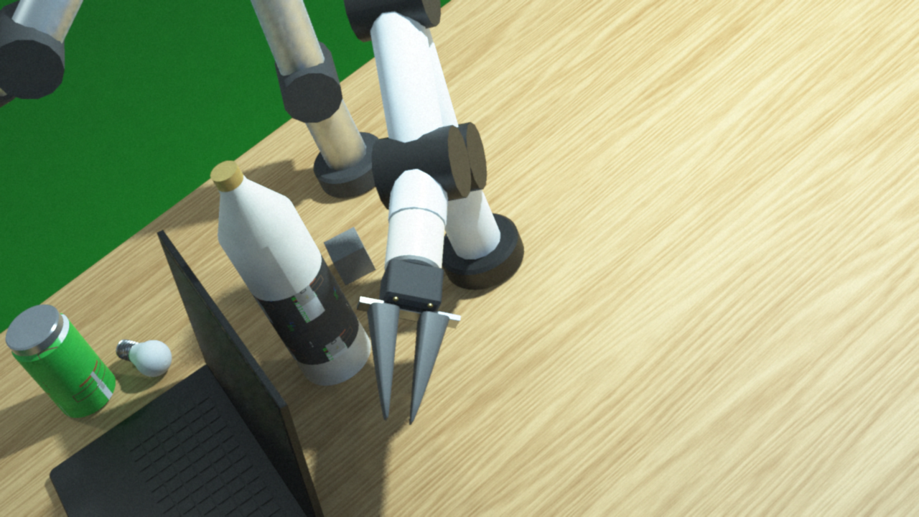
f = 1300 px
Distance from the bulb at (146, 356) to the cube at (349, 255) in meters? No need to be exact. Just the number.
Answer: 0.3
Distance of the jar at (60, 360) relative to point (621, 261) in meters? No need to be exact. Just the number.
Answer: 0.7
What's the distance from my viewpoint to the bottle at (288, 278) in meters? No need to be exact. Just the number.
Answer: 1.4
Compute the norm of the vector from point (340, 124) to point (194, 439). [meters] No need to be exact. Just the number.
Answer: 0.4
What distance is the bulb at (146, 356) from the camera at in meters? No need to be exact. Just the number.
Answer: 1.6
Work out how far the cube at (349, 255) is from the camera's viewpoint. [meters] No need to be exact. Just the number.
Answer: 1.6
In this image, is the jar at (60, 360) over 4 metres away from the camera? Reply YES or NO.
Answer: NO.
